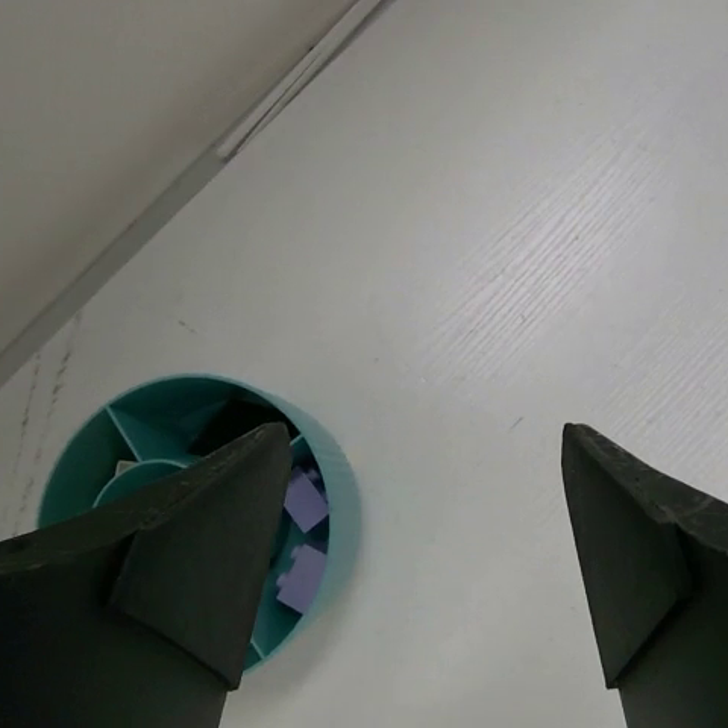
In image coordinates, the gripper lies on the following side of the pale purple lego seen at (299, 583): right.
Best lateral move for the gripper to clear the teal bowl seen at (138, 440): right.
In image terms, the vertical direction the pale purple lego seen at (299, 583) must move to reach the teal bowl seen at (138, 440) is up.
